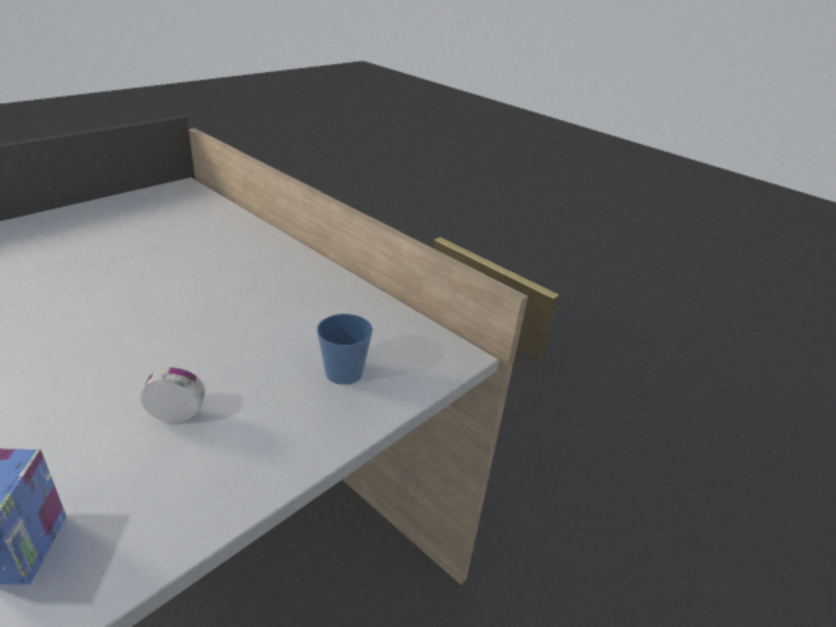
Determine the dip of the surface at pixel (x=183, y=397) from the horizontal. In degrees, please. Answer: Approximately 90°.
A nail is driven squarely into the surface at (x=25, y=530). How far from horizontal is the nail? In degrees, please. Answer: Approximately 0°.
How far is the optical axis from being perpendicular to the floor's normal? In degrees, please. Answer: Approximately 34°.
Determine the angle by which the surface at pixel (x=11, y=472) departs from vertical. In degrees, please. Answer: Approximately 90°.
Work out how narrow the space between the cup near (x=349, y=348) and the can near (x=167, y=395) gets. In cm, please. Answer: Approximately 18.5 cm.
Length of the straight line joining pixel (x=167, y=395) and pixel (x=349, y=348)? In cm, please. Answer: Approximately 27.1 cm.
